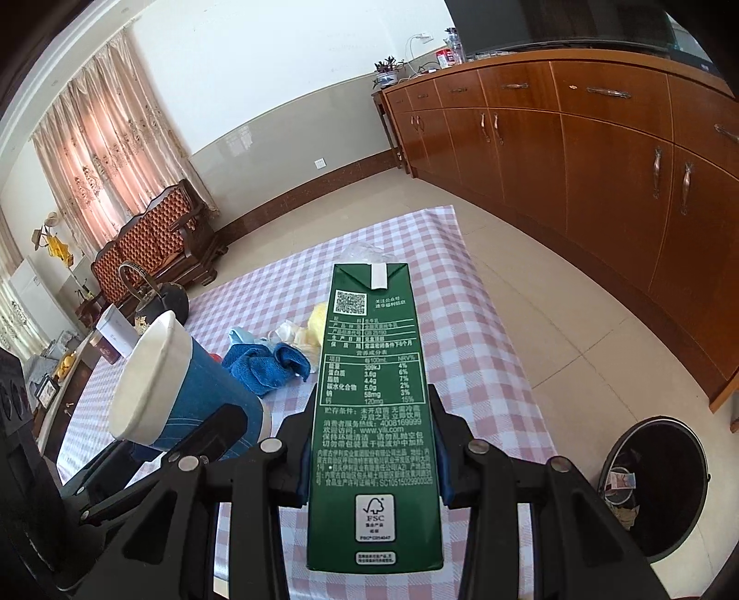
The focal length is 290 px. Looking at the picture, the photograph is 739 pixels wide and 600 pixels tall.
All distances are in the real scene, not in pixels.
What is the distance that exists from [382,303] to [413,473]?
0.225 ft

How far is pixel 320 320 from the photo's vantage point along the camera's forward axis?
0.857 feet

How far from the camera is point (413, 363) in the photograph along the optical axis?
0.318 feet

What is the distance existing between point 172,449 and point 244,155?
267.1cm

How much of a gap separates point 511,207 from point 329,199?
5.540ft

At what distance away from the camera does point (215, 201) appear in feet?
7.270

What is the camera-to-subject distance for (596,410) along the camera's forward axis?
1.664 ft

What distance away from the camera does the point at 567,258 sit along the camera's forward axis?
0.862m

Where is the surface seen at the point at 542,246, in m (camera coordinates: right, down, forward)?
(0.689, -0.292, 0.982)

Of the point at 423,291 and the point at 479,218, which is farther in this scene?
the point at 479,218

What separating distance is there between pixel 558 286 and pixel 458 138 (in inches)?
34.22

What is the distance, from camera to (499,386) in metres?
0.207

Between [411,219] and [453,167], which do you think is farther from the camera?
[453,167]

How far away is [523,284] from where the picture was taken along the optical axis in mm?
885

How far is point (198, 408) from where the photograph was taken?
0.325 ft

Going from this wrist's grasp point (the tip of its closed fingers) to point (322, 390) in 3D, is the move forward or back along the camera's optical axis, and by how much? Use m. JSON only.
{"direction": "back", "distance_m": 0.037}

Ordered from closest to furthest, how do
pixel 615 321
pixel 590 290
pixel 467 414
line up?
1. pixel 467 414
2. pixel 615 321
3. pixel 590 290

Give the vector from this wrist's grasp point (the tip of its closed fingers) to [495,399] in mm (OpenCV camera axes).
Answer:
(93, 26, 68)

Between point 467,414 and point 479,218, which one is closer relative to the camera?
point 467,414

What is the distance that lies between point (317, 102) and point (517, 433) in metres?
2.664

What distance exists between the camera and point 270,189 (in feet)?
7.551

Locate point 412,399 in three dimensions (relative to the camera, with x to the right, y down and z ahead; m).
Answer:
(0.013, 0.026, 0.088)

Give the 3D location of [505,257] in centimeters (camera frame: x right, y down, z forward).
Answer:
(52.2, -23.8, 101.3)

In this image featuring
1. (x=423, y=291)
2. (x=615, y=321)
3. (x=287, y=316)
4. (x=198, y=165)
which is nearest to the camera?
(x=423, y=291)

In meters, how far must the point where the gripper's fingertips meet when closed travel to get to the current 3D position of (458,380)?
0.117

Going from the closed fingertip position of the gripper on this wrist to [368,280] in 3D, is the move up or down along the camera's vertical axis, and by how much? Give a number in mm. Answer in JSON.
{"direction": "up", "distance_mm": 53}

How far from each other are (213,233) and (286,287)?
7.538 feet
